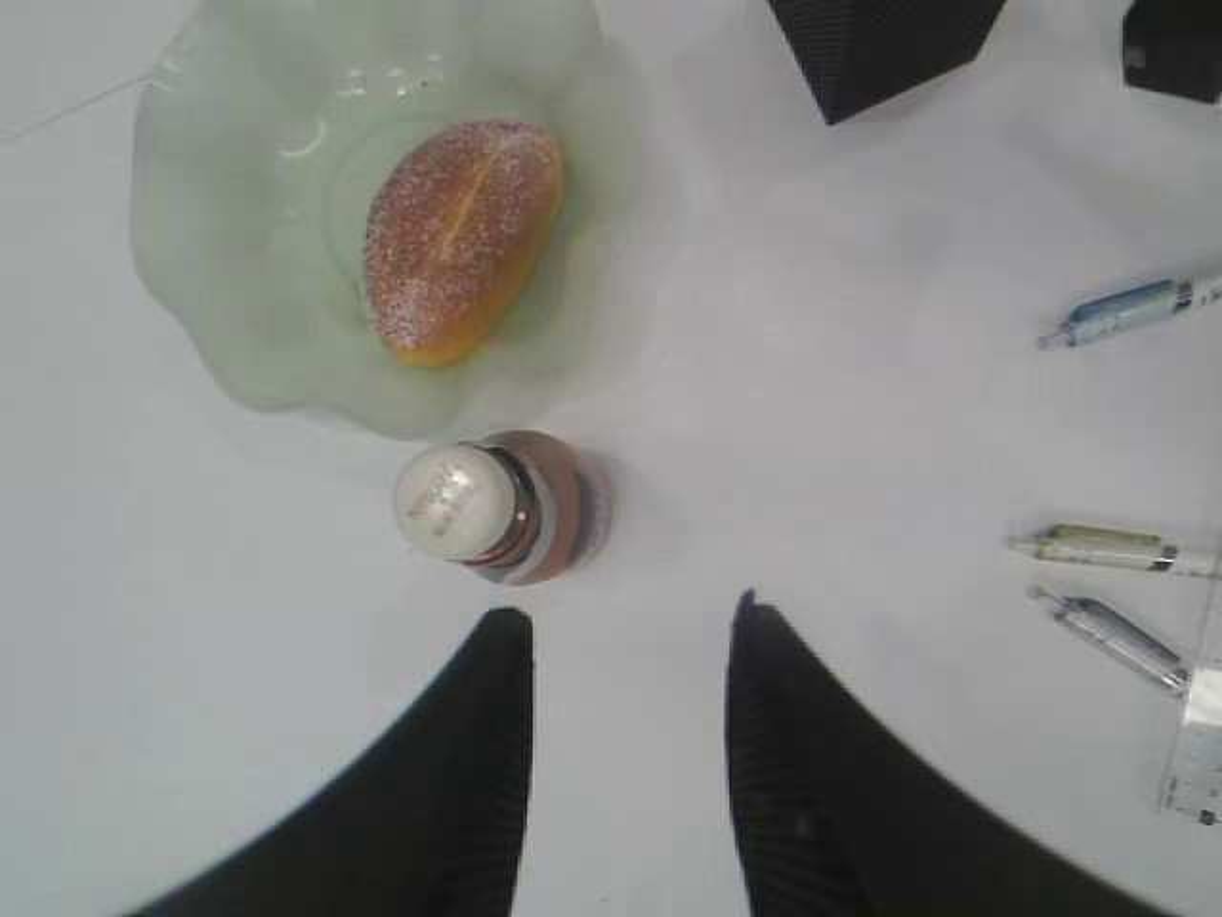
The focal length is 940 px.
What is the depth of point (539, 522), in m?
0.295
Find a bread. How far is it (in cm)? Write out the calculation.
Pixel: (464, 211)
Endpoints: (395, 352), (509, 123)
Size in pixels = √((509 - 395)² + (352 - 123)²) = 256 px
True size ≈ 10.6 cm
Depth = focal length × true size / size in pixels = 940 × 10.6 / 256 = 38.9 cm
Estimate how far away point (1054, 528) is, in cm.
39.1
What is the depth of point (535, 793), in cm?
40.7
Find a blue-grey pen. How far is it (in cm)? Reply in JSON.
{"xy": [1110, 316], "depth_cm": 39.0}
